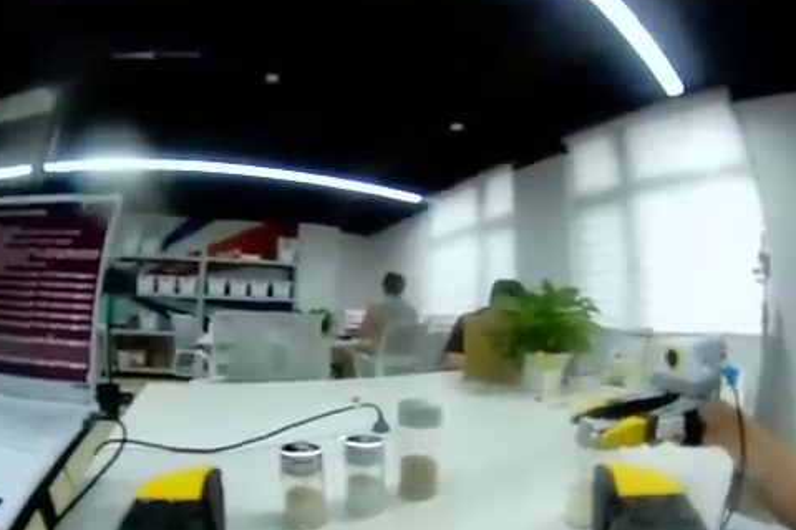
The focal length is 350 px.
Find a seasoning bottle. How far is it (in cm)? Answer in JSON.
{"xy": [418, 431], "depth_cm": 40.5}
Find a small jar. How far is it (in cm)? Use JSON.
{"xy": [299, 456], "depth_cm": 31.8}
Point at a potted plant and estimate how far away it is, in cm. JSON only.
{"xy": [554, 318], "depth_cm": 105.3}
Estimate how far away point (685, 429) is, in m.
0.27
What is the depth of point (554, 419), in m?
0.76
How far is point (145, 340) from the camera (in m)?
3.98
